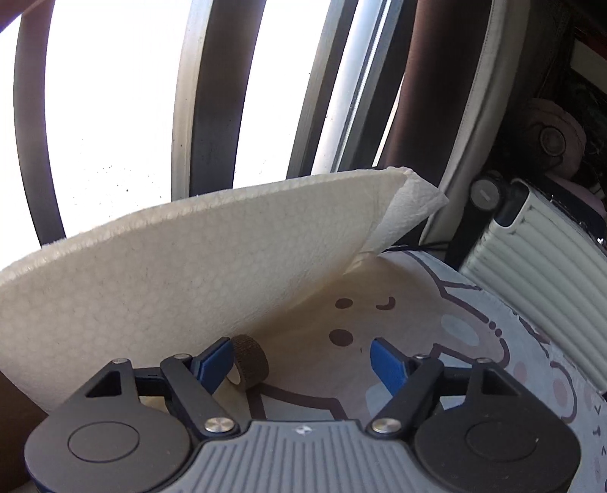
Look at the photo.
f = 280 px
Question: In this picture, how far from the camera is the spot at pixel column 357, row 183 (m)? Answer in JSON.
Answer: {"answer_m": 0.240}

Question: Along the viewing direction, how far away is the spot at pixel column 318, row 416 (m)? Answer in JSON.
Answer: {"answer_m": 0.220}

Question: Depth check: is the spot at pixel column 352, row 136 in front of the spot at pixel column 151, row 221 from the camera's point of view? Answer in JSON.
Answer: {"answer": false}

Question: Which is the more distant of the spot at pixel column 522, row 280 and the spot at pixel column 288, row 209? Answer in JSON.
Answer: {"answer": "spot at pixel column 522, row 280"}

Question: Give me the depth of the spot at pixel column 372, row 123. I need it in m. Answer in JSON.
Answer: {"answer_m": 0.394}

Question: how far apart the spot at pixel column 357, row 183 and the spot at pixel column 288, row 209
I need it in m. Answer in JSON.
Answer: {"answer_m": 0.085}

